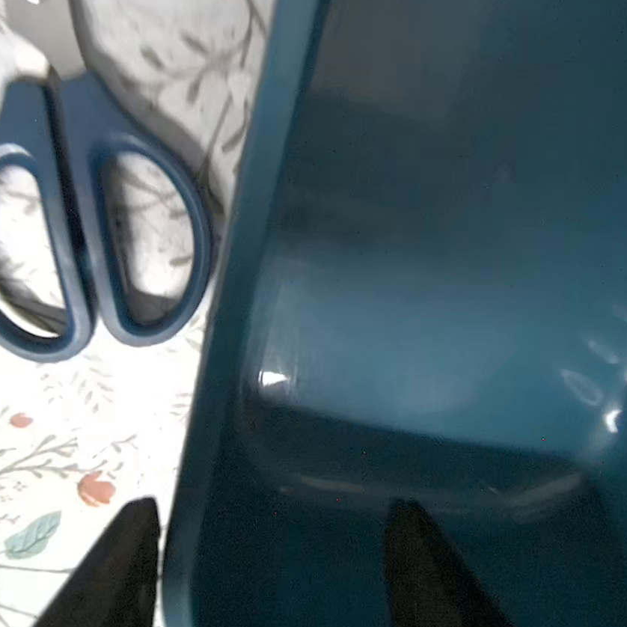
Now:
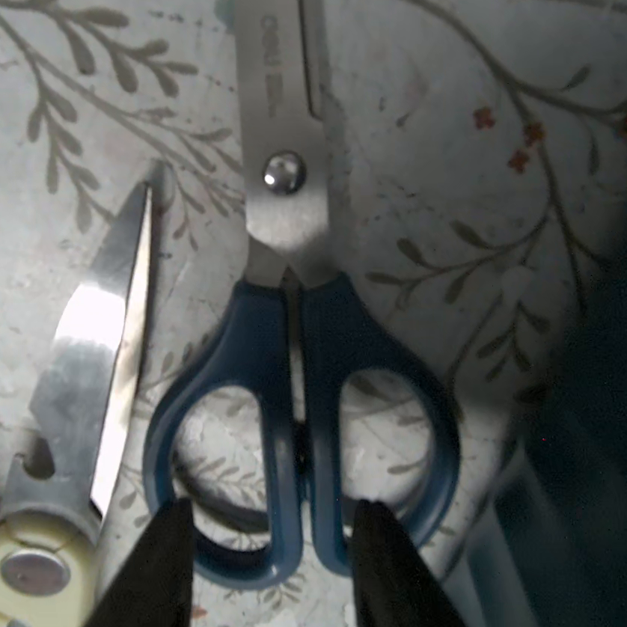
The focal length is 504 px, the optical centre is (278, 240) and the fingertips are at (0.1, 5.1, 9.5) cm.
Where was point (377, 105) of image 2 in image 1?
out of view
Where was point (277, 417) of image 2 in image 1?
[51, 193]
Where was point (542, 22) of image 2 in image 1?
out of view
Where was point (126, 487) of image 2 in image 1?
out of view
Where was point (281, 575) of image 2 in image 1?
[80, 350]
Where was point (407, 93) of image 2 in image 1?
out of view
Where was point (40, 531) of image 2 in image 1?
out of view
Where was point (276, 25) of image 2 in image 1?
out of view
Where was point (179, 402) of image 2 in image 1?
out of view
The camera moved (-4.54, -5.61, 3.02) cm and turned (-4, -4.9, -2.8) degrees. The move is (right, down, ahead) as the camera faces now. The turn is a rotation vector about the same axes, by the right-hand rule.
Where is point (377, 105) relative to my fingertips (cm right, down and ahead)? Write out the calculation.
Match in image 1: out of view, so can't triangulate
Depth ≈ 9.0 cm
Right of the camera ≈ 1.8 cm
Down from the camera ≈ -2.2 cm
Offset = (right, down, depth) - fingertips = (1.8, -2.2, 9.0) - (0.1, 5.1, 9.5) = (1.7, -7.3, -0.5) cm
Between the fingers? no
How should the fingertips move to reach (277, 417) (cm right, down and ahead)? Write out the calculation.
Match in image 1: (51, 193)
Lens distortion: small
With the camera's turn undone = (51, 193) rotated by (4, 4.9, 2.8) degrees = (102, 150)
Parallax in y = 150 - 417 = -267 px
Pixels from centre = 150 - 240 = -90 px
Depth = (focal length · move down - pixels from centre · move ahead) / parallax = (504 · (-5.61) - (-90) · 3.02) / (-267) = (-2827.44 - (-271.8)) / (-267) = -2555.64 / (-267) = 9.6 cm
Right of the camera ≈ 0.0 cm
Down from the camera ≈ 3.1 cm
Offset = (right, down, depth) - fingertips = (0.0, 3.1, 9.6) - (0.1, 5.1, 9.5) = (-0.1, -2.0, 0.1) cm
Between the fingers? maybe
